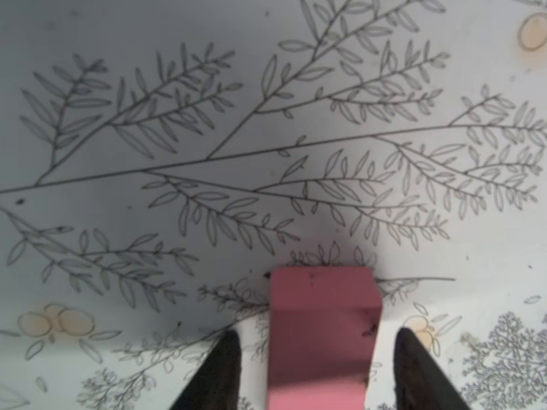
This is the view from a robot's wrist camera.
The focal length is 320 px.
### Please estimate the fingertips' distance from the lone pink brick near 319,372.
~0.009 m

